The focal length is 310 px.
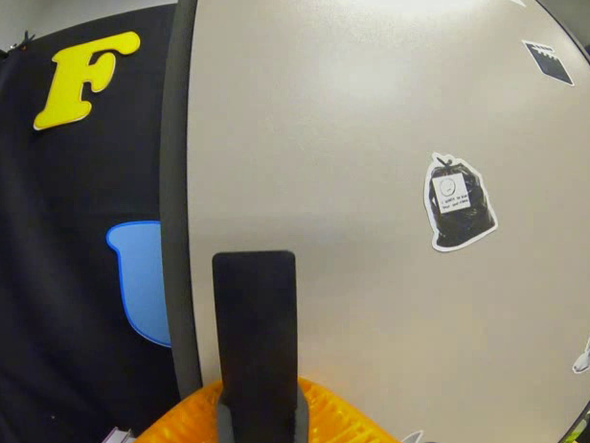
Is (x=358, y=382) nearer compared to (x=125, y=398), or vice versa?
(x=358, y=382)

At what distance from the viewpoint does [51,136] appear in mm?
588

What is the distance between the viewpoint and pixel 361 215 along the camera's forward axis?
5.76 inches

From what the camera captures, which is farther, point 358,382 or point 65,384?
point 65,384

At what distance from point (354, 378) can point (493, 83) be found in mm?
218

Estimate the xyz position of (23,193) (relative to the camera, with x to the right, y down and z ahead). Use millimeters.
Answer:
(-674, -103, 569)

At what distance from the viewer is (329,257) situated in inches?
5.75

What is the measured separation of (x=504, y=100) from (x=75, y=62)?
948mm

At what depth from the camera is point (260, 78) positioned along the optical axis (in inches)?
5.80

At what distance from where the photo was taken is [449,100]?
15.0 centimetres

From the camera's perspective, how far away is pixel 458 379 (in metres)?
0.148

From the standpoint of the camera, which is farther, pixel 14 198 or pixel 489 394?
pixel 14 198

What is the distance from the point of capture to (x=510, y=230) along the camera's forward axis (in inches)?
5.85

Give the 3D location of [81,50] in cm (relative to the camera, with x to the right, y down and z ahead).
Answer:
(-57.3, -58.0, 60.0)

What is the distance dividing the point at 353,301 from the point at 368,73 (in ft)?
0.448

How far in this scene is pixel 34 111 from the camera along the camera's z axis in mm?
578

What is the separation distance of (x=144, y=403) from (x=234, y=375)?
702mm

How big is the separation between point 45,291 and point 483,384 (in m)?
0.821

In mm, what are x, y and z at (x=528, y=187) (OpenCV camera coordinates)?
(140, -27, 149)

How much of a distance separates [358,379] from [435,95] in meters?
0.181

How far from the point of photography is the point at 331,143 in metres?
0.147
